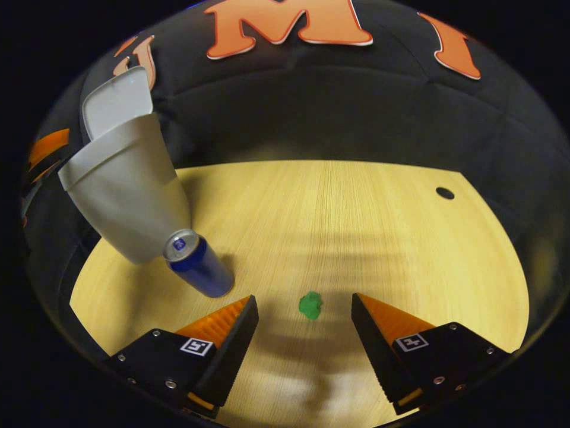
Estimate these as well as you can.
estimated depth of pixel (327, 172) = 17.6 inches
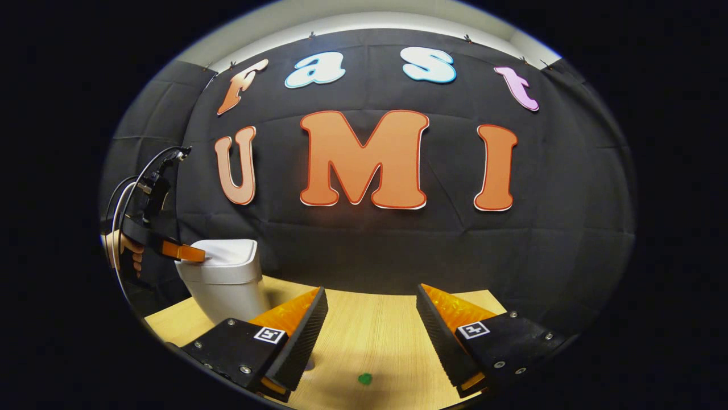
estimated depth of pixel (251, 106) = 16.6 inches
